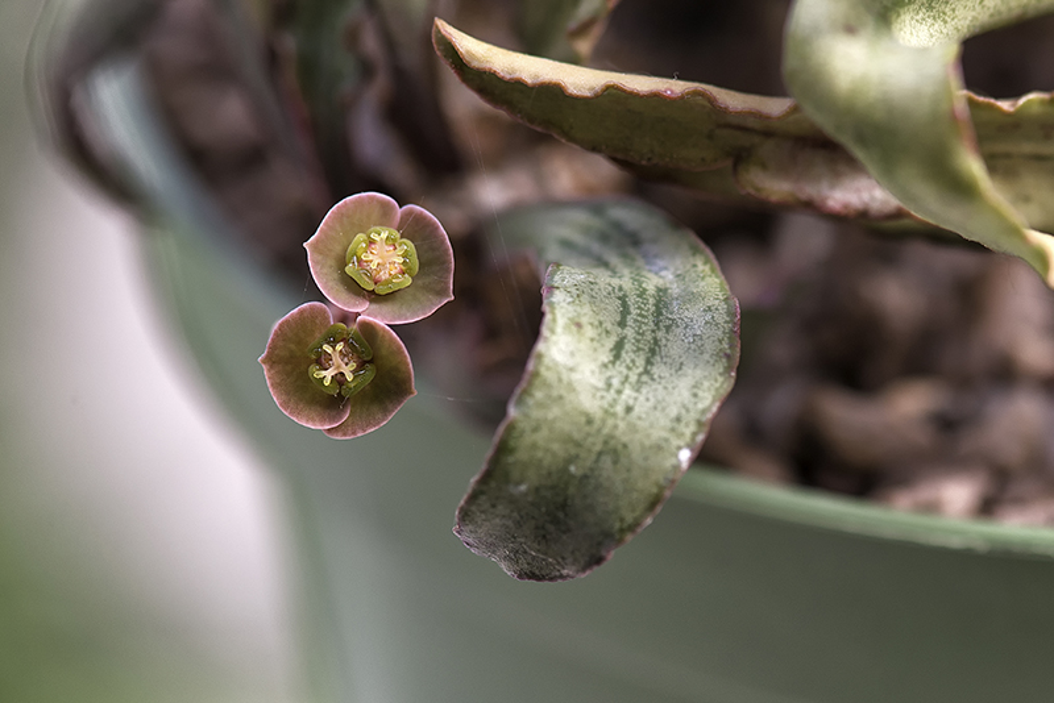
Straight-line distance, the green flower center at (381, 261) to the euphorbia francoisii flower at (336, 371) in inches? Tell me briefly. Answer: About 0.3 inches.
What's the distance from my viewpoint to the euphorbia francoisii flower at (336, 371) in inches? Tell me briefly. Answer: Roughly 4.1 inches.
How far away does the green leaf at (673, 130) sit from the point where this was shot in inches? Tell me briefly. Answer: The depth is 4.8 inches.
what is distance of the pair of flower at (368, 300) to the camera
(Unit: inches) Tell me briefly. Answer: Close to 4.1 inches.
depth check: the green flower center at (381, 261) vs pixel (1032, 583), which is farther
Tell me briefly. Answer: Pixel (1032, 583), by depth.
